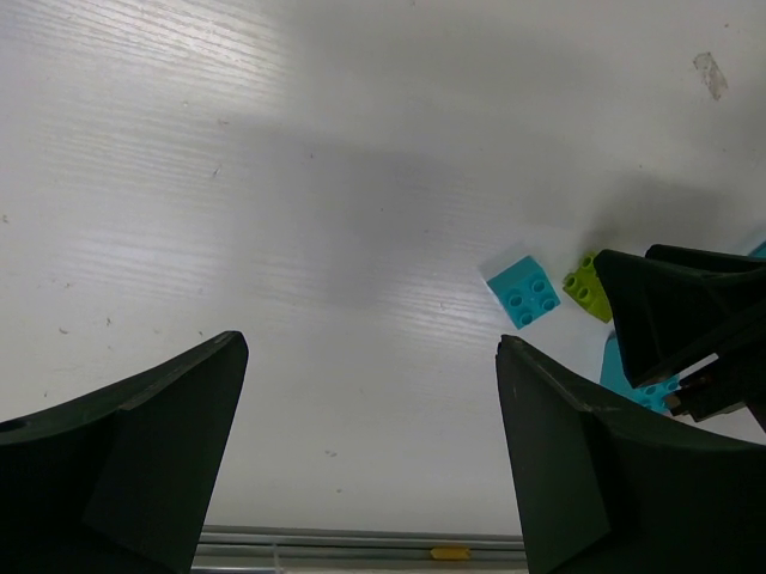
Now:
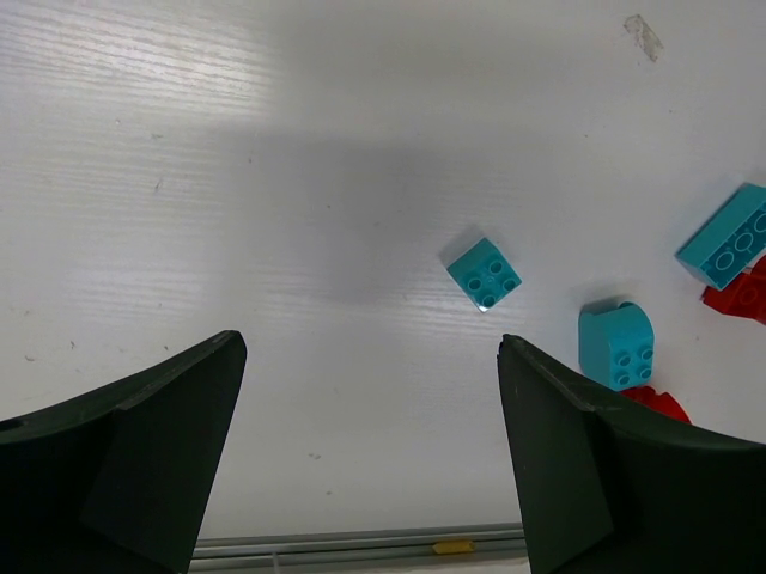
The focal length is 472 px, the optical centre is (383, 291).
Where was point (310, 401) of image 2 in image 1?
[334, 399]
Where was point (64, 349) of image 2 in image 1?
[98, 325]
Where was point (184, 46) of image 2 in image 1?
[263, 35]
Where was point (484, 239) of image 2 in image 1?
[528, 257]
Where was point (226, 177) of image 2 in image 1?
[285, 170]
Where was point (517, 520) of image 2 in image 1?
[515, 531]
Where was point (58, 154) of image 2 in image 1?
[121, 130]
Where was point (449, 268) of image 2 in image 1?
[489, 282]
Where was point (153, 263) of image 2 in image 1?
[200, 248]
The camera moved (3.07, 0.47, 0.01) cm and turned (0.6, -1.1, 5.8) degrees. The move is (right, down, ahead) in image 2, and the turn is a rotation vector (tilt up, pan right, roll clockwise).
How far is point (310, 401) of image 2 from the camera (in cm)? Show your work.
Match in image 1: (334, 399)
Lens distortion: small
Corrected for the turn = (334, 399) rotated by (-0.6, 1.1, -5.8) degrees = (354, 408)
Disparity in x = 354 − 310 = 44 px
Pixels from centre = 354 − 383 = -29 px
Depth = (focal length × move right − pixels from centre × move ahead) ÷ disparity = (472 × 3.07 − (-29) × 0.01) ÷ 44 = (1449.04 − (-0.29)) ÷ 44 = 1449.33 ÷ 44 = 32.9 cm
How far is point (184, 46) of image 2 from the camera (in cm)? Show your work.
Match in image 1: (263, 35)
Lens distortion: small
Corrected for the turn = (263, 35) rotated by (-0.6, 1.1, -5.8) degrees = (249, 55)
Disparity in x = 249 − 184 = 65 px
Pixels from centre = 249 − 383 = -134 px
Depth = (focal length × move right − pixels from centre × move ahead) ÷ disparity = (472 × 3.07 − (-134) × 0.01) ÷ 65 = (1449.04 − (-1.34)) ÷ 65 = 1450.38 ÷ 65 = 22.3 cm
